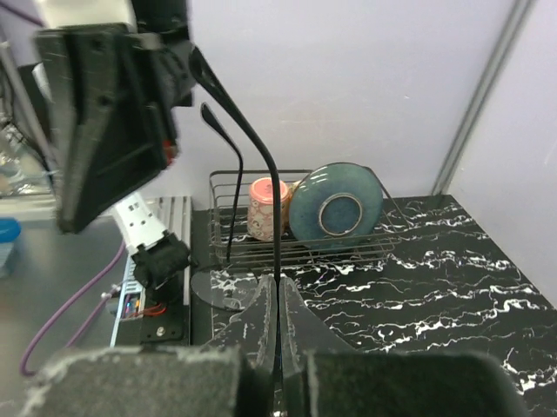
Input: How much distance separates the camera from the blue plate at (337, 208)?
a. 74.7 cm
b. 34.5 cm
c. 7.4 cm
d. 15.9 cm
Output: a.
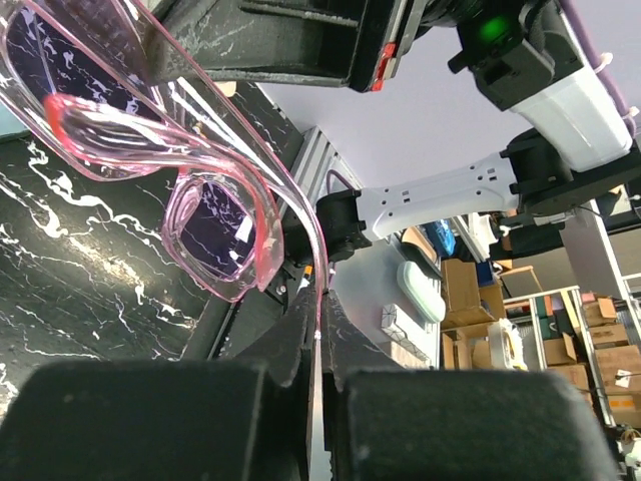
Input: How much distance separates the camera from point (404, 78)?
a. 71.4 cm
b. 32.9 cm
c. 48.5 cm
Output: a.
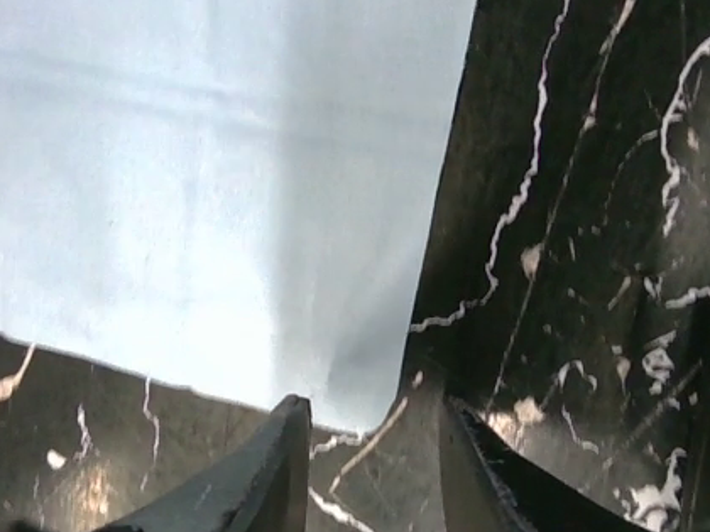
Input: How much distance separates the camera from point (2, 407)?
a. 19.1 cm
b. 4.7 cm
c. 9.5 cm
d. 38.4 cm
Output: a.
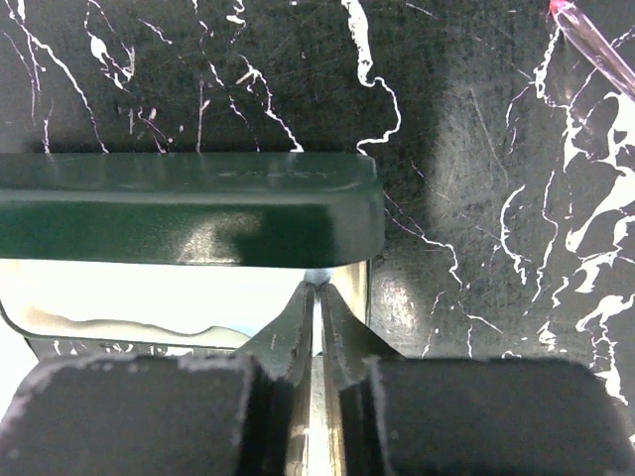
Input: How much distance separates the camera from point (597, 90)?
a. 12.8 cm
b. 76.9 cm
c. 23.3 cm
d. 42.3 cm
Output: a.
